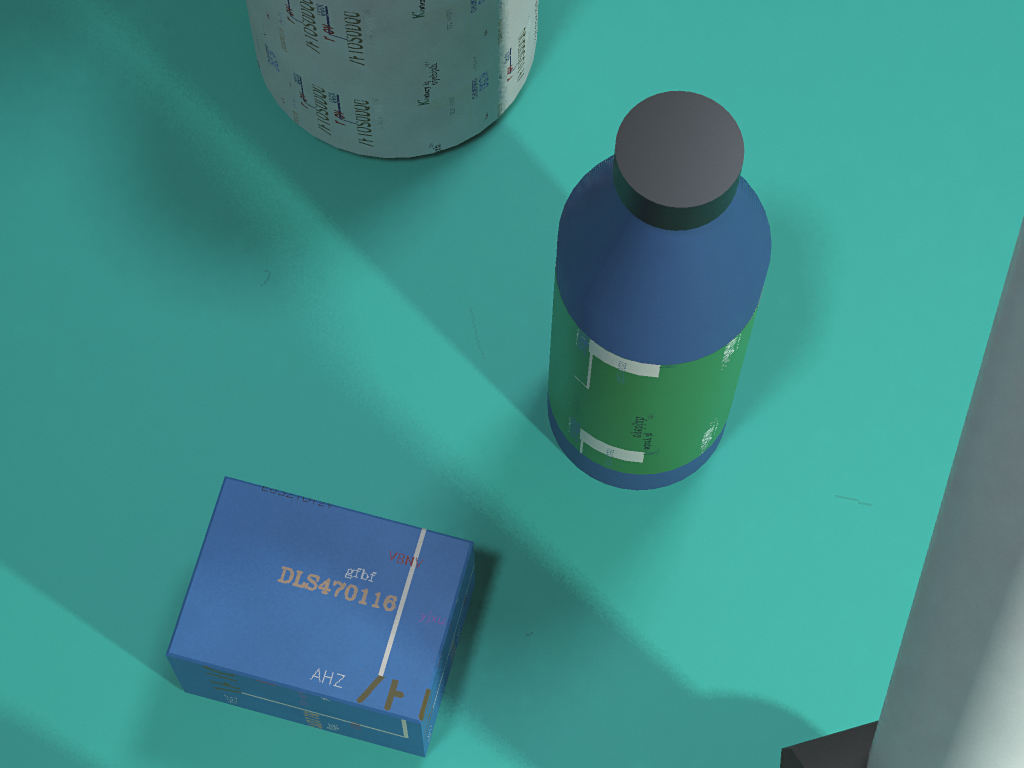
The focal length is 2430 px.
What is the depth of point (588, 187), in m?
0.602
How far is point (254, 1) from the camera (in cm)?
70.0
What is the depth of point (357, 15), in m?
0.664
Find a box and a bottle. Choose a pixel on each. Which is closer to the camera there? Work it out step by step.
Box: pixel (323, 616), depth: about 65.6 cm
Bottle: pixel (655, 295), depth: about 59.2 cm
Compare the depths: 59.2 < 65.6
Closer: bottle
